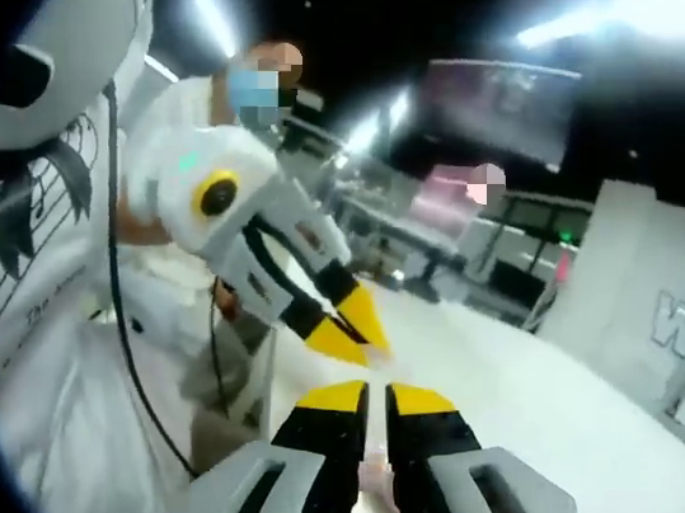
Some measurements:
- Depth ordering question: the point at x=337, y=356 in front of the point at x=304, y=404 relative to the camera? True or false?
= false
- Depth ordering question: the point at x=554, y=85 in front of the point at x=571, y=230 relative to the camera? True or false?
= true
- Depth ordering question: the point at x=299, y=132 in front of the point at x=444, y=122 relative to the camera? True or false?
= false
- What's the z-distance of the point at x=507, y=286 from the camera? (Unit: millimeters)
= 2814
